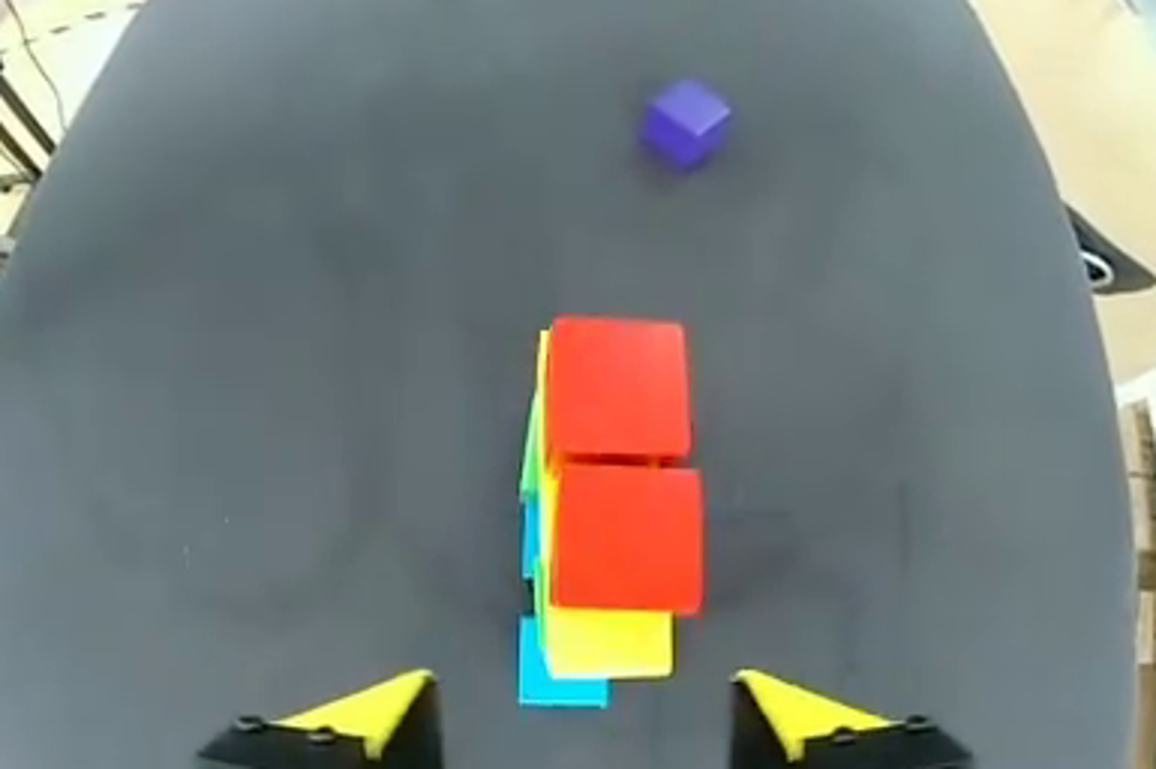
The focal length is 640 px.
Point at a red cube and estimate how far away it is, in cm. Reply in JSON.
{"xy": [626, 518], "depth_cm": 12.9}
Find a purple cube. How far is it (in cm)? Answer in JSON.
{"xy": [686, 121], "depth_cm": 26.9}
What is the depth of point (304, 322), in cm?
25.3
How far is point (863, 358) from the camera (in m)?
0.281
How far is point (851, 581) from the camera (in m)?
0.254
